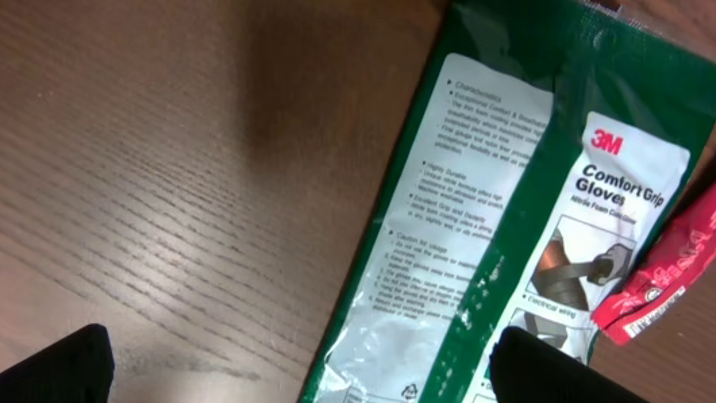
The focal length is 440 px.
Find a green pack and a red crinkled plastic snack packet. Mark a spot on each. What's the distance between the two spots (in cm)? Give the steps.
Green pack: at (564, 111), depth: about 18.8 cm
Red crinkled plastic snack packet: at (693, 240), depth: about 20.1 cm
Offset across the image: about 8.9 cm
Depth offset = 20.1 - 18.8 = 1.3 cm
Distance = sqrt(offset across the image^2 + depth offset^2) = sqrt(8.9^2 + 1.3^2) = 9.0 cm
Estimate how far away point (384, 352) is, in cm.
20.8
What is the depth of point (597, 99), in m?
0.19
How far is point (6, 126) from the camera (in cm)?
18.8
